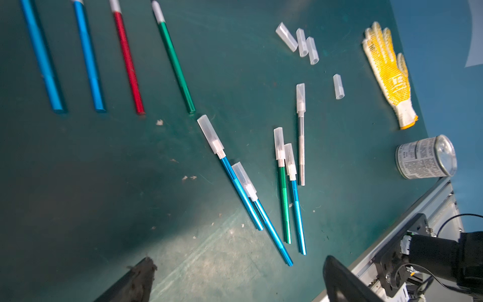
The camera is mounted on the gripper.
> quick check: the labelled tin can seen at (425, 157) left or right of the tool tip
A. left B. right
B. right
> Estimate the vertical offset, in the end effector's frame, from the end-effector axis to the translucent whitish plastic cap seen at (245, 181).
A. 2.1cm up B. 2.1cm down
B. 2.1cm down
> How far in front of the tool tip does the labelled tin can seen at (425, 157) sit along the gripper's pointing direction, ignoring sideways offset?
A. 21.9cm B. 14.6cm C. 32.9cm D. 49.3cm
A. 21.9cm
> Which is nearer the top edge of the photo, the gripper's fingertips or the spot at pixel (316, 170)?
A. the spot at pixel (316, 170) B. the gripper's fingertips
A. the spot at pixel (316, 170)
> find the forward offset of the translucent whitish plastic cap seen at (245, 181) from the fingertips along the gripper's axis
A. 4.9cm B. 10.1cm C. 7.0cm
B. 10.1cm
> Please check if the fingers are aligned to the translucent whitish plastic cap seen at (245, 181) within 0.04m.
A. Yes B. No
A. Yes
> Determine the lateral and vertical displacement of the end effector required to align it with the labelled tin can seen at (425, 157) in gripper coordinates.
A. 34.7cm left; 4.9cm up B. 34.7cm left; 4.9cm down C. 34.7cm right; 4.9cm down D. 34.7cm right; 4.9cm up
C. 34.7cm right; 4.9cm down
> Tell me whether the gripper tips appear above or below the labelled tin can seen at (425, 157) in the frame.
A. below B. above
A. below
